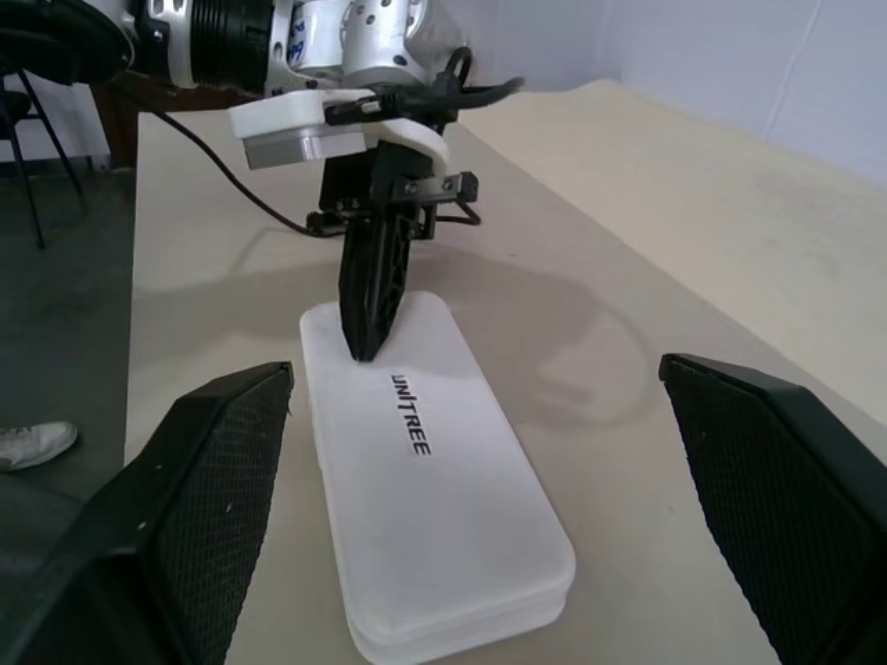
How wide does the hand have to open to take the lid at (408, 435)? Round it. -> 9 centimetres.
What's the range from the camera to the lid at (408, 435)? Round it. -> 24 centimetres.
